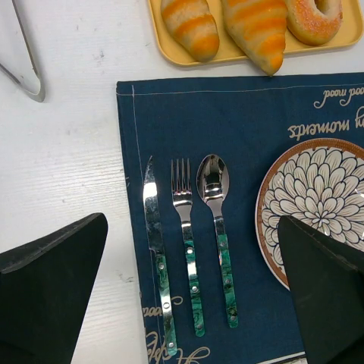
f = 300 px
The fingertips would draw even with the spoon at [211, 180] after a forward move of 0.151 m.
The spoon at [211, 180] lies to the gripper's right.
